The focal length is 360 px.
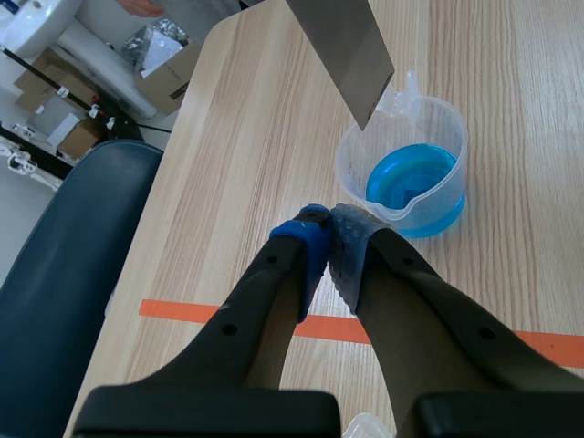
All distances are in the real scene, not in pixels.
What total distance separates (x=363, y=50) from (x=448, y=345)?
15.3cm

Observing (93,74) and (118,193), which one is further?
(93,74)

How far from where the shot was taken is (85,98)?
207.1 centimetres

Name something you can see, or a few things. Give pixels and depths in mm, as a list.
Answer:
- plate (342, 46): 162 mm

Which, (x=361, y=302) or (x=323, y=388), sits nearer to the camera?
(x=361, y=302)

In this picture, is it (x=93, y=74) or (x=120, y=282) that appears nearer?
(x=120, y=282)

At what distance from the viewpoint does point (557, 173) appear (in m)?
0.28

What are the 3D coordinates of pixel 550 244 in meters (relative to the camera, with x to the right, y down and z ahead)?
(0.186, 0.013, 0.259)

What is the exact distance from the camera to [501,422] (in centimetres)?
4.2

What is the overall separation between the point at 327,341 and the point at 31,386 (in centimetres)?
41.6

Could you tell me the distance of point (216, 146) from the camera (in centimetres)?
50.9

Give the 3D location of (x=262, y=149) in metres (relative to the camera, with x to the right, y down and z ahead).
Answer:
(-0.042, -0.098, 0.458)

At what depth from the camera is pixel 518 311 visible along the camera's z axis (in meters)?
0.25

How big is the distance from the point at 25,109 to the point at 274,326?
2.59 m

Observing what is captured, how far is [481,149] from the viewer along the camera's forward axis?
0.32 m

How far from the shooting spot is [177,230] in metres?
0.47

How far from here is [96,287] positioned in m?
0.54

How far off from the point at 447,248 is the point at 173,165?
411mm
